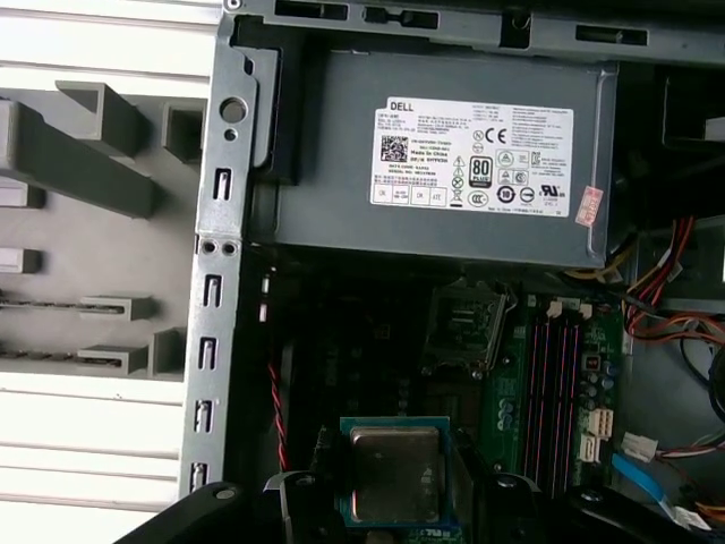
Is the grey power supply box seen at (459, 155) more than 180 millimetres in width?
no
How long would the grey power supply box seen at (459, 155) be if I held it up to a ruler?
121 millimetres
